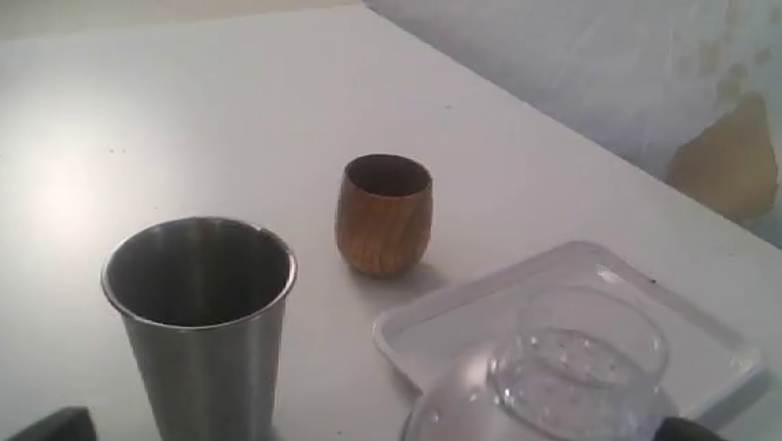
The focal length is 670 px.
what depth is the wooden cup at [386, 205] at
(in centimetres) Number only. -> 48.9
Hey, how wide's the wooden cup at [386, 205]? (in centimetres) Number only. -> 7.2
